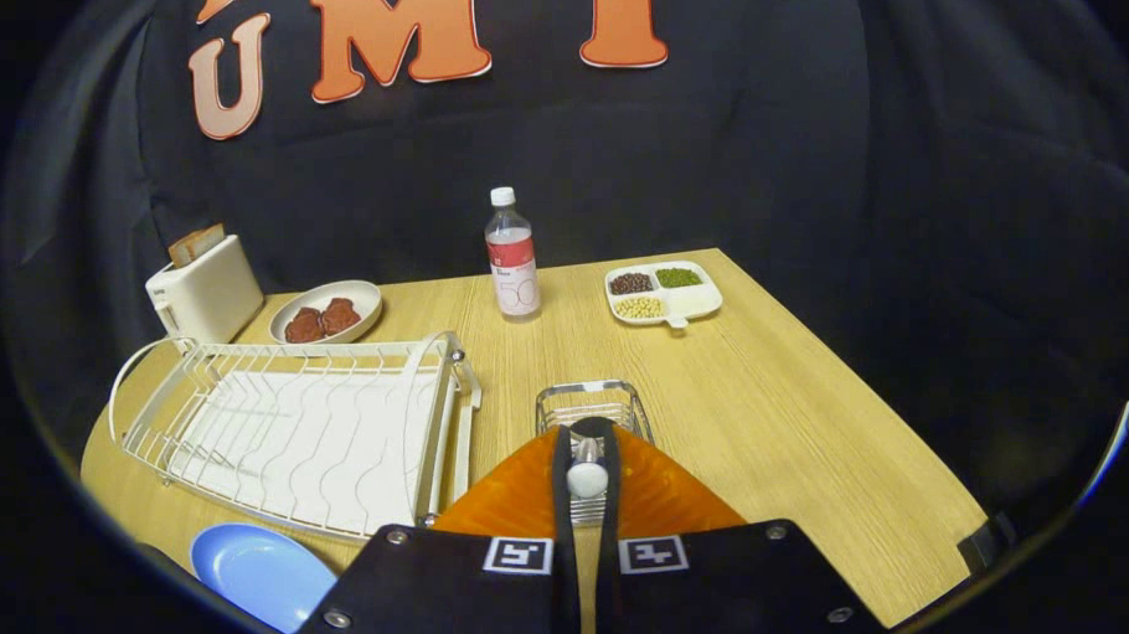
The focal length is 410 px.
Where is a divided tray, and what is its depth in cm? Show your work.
Pixel: (664, 294)
Endpoints: (608, 303), (719, 289)
Apparent size = sqrt((719 - 608)^2 + (303 - 289)^2) = 112 px
True size ≈ 14.5 cm
Distance = focal length * true size / apparent size = 410 * 14.5 / 112 = 53.1 cm
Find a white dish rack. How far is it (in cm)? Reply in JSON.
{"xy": [305, 427], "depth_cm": 31.5}
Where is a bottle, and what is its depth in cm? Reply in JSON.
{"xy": [511, 256], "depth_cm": 46.2}
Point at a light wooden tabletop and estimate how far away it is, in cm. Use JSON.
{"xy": [771, 422], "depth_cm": 29.8}
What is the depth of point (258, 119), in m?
0.545
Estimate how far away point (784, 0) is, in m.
0.530
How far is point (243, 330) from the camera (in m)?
0.501
